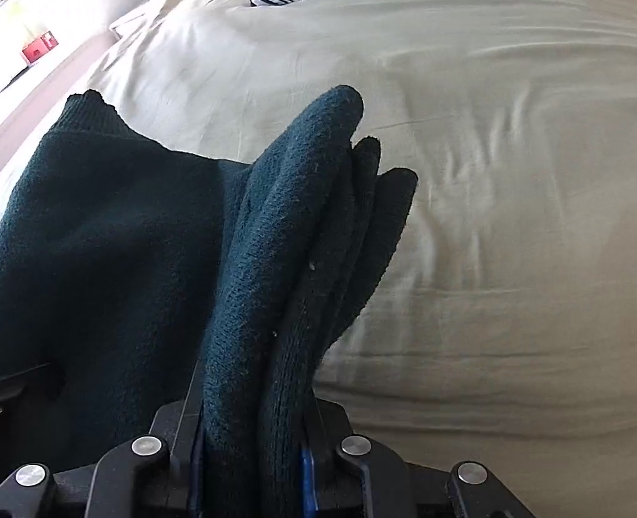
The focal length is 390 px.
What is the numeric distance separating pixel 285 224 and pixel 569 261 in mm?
191

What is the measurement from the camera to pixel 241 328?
91 millimetres

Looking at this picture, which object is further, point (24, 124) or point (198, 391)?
point (24, 124)

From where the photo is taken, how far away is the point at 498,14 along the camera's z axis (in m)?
0.41

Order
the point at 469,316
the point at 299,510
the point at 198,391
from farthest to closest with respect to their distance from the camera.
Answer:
the point at 469,316, the point at 198,391, the point at 299,510

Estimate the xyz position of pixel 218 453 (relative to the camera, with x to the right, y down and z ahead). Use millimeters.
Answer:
(-21, 43, 76)

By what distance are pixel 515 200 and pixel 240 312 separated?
216 mm

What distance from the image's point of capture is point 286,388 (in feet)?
0.28

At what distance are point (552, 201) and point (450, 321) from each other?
0.12m

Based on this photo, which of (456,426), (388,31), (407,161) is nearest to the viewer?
(456,426)

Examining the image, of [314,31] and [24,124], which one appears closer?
[314,31]

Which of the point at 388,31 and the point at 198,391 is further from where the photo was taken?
the point at 388,31

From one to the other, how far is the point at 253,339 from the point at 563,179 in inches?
10.14

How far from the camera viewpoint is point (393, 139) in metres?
0.30

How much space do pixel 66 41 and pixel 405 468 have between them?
230.9 centimetres

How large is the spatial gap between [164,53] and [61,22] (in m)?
1.57

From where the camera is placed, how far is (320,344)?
0.09m

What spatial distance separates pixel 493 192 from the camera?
0.802ft

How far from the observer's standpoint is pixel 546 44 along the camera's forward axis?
13.50 inches

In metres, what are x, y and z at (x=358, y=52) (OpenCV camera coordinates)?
(0.055, -0.237, 0.404)

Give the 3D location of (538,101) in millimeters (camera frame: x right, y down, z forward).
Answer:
(206, -140, 292)

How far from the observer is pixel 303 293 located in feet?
0.32

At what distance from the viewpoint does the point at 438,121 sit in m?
0.30
